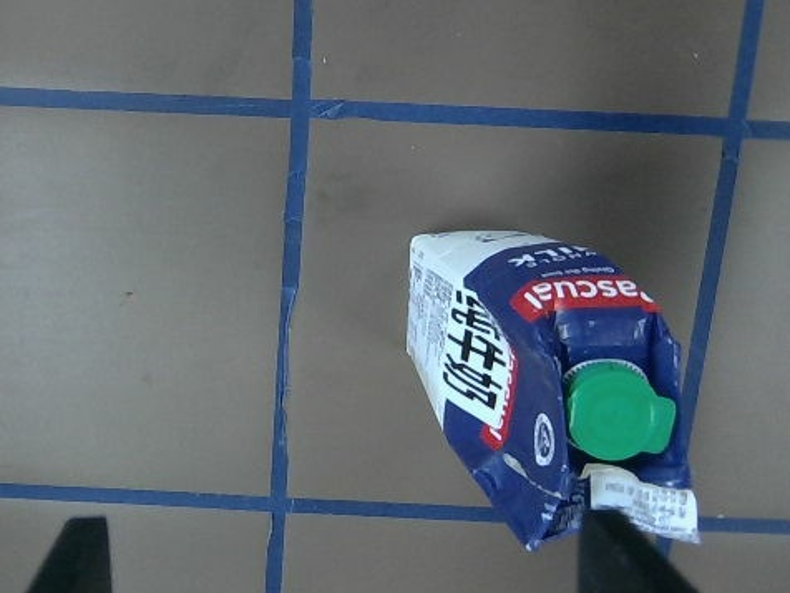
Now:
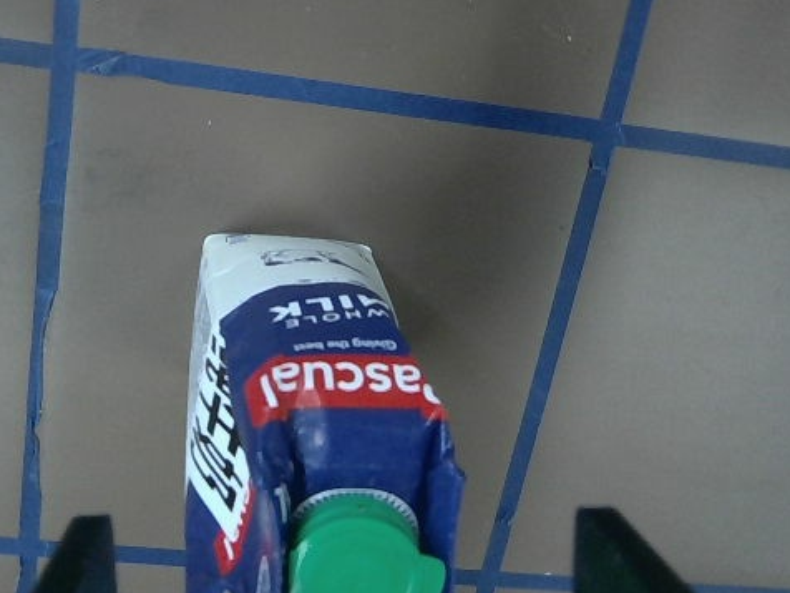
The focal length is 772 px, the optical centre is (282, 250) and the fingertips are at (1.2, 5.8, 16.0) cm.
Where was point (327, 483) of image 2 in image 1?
[583, 357]
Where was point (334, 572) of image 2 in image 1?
[598, 410]
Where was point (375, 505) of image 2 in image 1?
[620, 367]
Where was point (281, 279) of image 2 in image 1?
[505, 246]
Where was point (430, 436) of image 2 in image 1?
[651, 323]
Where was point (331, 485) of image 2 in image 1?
[585, 358]
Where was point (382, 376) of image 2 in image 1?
[609, 287]
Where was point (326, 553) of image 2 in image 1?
[592, 397]
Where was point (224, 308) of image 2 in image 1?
[463, 270]
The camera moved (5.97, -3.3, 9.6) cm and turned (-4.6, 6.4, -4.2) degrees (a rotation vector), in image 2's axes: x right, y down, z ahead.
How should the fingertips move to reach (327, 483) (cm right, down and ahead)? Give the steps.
Match in image 1: (583, 357)
Lens distortion: small
With the camera's turn undone = (583, 357) rotated by (4.6, -6.4, 4.2) degrees = (479, 309)
Parallax in y = 309 − 483 = -174 px
Pixels from centre = 309 − 250 = 59 px
Depth = (focal length × move down − pixels from centre × move ahead) ÷ parallax = (772 × (-3.3) − 59 × 9.6) ÷ (-174) = (-2547.6 − 566.4) ÷ (-174) = -3114 ÷ (-174) = 17.9 cm
Right of the camera = (x − centre x) × depth ÷ focal length = (327 − 282) × 17.9 ÷ 772 = 1.0 cm
Down from the camera = (y − centre y) × depth ÷ focal length = (483 − 250) × 17.9 ÷ 772 = 5.4 cm
From the fingertips = (right, down, depth) − fingertips = (1.0, 5.4, 17.9) − (1.2, 5.8, 16.0) = (-0.2, -0.4, 1.9) cm
Between the fingers? no
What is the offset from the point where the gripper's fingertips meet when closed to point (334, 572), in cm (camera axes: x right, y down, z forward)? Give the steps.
Match in image 1: (598, 410)
Lens distortion: small
With the camera's turn undone = (598, 410) rotated by (4.6, -6.4, 4.2) degrees = (488, 360)
Parallax in y = 360 − 572 = -212 px
Pixels from centre = 360 − 250 = 110 px
Depth = (focal length × move down − pixels from centre × move ahead) ÷ parallax = (772 × (-3.3) − 110 × 9.6) ÷ (-212) = (-2547.6 − 1056) ÷ (-212) = -3603.6 ÷ (-212) = 17.0 cm
Right of the camera = (x − centre x) × depth ÷ focal length = (334 − 282) × 17.0 ÷ 772 = 1.1 cm
Down from the camera = (y − centre y) × depth ÷ focal length = (572 − 250) × 17.0 ÷ 772 = 7.1 cm
From the fingertips = (right, down, depth) − fingertips = (1.1, 7.1, 17.0) − (1.2, 5.8, 16.0) = (-0.1, 1.3, 1.0) cm
Between the fingers? maybe
